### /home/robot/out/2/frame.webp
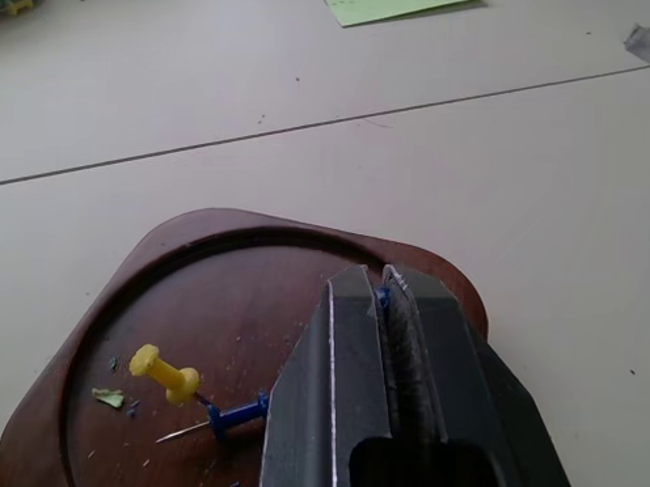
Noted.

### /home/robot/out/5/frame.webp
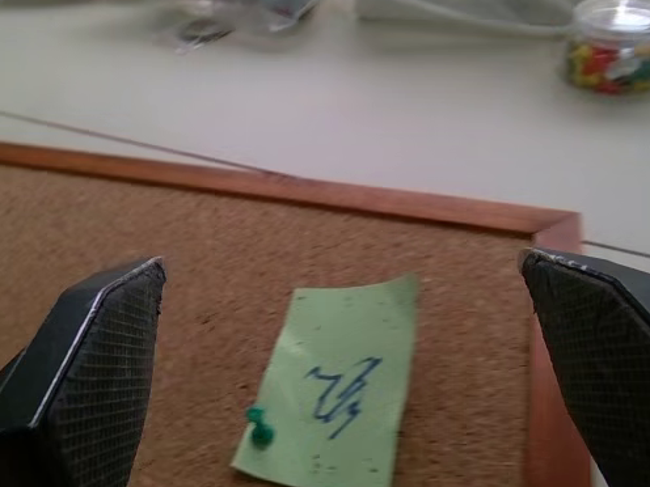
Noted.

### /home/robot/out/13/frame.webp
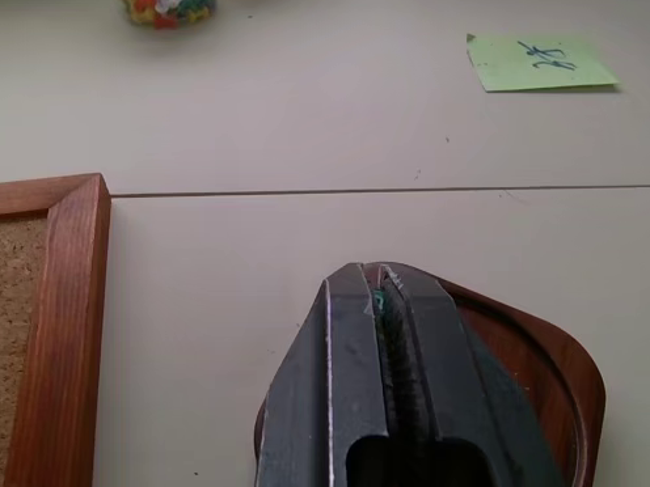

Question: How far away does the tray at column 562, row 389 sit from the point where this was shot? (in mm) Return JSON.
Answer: {"answer_mm": 167}

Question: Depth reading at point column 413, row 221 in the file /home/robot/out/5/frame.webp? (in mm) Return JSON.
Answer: {"answer_mm": 232}

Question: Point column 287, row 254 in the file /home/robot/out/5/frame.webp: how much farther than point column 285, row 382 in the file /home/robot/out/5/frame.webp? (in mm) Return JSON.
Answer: {"answer_mm": 47}

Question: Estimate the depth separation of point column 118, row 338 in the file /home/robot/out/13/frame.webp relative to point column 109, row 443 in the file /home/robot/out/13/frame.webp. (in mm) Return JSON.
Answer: {"answer_mm": 24}

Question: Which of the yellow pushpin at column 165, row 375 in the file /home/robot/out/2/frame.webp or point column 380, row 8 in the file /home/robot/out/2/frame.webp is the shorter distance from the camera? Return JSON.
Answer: {"answer": "yellow pushpin at column 165, row 375 in the file /home/robot/out/2/frame.webp"}

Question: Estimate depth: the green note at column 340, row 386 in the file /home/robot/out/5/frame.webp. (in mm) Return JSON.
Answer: {"answer_mm": 173}

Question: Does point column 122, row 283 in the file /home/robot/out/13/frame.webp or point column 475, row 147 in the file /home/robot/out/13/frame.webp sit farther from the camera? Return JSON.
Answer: {"answer": "point column 475, row 147 in the file /home/robot/out/13/frame.webp"}

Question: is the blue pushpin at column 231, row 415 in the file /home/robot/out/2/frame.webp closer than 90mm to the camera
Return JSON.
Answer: {"answer": false}

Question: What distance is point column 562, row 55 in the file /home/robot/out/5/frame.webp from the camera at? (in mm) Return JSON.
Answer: {"answer_mm": 385}

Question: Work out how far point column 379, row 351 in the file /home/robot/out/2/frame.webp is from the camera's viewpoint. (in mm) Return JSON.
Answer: {"answer_mm": 68}

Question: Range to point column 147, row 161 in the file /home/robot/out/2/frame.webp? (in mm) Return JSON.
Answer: {"answer_mm": 198}

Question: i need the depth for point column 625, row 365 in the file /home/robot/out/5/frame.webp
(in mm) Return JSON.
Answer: {"answer_mm": 73}

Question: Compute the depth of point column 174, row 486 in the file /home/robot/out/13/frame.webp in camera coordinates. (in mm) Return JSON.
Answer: {"answer_mm": 148}

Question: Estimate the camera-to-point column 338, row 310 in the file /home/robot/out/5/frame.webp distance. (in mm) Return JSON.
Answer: {"answer_mm": 196}

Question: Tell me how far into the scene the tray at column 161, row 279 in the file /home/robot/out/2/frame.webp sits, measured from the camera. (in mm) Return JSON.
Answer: {"answer_mm": 145}

